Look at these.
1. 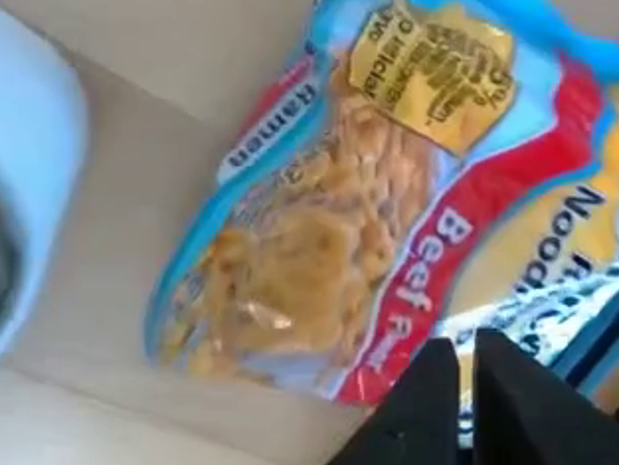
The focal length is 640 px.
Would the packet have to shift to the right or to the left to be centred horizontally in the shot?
left
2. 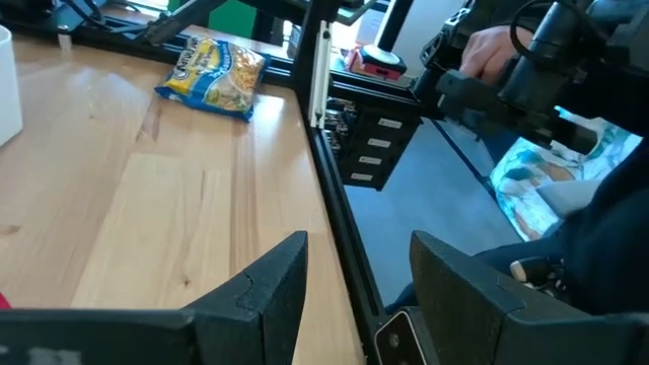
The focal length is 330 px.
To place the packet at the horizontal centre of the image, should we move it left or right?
right
